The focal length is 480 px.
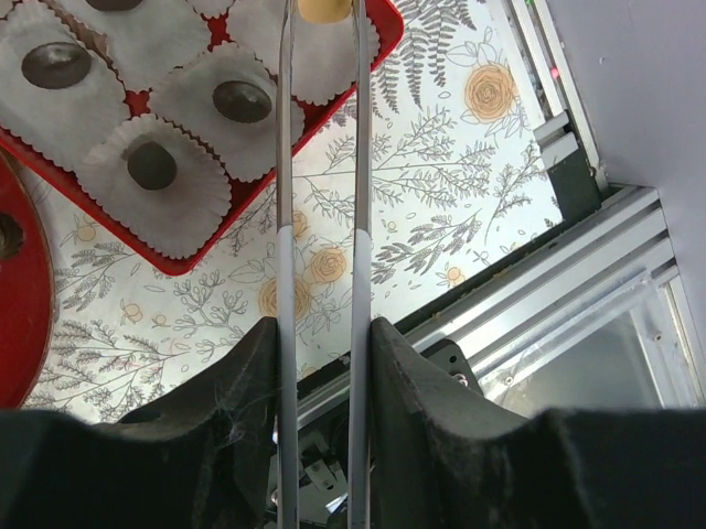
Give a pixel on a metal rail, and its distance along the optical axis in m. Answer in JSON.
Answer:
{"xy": [560, 298], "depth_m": 0.422}

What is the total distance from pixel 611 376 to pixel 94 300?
1.473ft

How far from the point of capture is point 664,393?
18.93 inches

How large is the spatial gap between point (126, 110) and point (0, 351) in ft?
0.597

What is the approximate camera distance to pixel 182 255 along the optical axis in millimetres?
301

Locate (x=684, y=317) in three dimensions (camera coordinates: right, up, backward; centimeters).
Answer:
(31.4, -5.1, -46.6)

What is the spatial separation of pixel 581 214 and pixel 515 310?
0.105m

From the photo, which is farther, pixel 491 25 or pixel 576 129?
pixel 576 129

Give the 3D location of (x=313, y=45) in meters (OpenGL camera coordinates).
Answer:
(-0.026, 0.145, -0.315)

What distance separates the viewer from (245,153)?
0.301 m

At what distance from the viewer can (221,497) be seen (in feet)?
0.239

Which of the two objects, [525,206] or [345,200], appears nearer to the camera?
[345,200]

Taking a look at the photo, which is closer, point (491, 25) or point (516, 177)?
point (491, 25)

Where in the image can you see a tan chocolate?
(323, 9)

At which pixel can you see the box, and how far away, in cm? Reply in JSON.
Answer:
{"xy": [169, 262], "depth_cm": 27.1}

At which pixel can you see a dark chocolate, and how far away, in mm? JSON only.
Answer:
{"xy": [243, 100], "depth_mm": 295}

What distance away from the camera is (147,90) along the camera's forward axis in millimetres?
280

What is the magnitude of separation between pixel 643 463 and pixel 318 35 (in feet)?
1.083

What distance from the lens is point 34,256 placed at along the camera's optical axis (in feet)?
0.969

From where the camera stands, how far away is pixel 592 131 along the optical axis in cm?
42.6

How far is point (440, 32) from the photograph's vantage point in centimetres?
34.0
